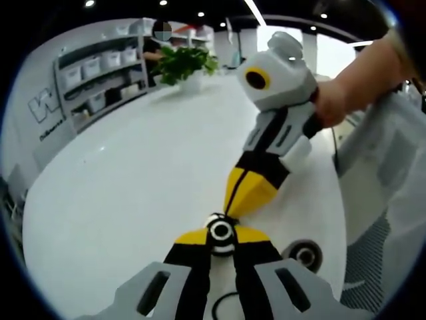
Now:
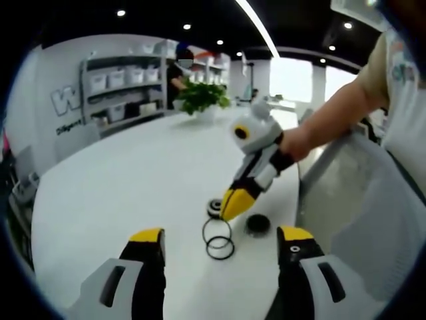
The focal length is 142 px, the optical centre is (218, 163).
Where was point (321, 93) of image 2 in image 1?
[314, 60]
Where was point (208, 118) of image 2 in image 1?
[193, 87]
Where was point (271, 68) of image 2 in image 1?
[258, 36]
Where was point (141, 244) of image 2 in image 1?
on the gripper
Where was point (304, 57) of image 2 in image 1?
[293, 25]
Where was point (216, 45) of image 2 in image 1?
[197, 17]
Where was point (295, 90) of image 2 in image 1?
hidden
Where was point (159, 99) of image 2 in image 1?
[141, 79]
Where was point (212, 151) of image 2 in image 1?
[201, 123]
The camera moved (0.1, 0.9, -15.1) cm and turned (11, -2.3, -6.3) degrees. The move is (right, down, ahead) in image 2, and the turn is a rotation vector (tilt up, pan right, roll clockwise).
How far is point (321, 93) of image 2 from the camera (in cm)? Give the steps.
In image 1: (314, 60)
Lens distortion: too large to triangulate
Depth by eye ≈ 344.5 cm
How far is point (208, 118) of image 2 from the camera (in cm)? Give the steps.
In image 1: (193, 87)
Lens distortion: too large to triangulate
Depth by eye ≈ 90.5 cm
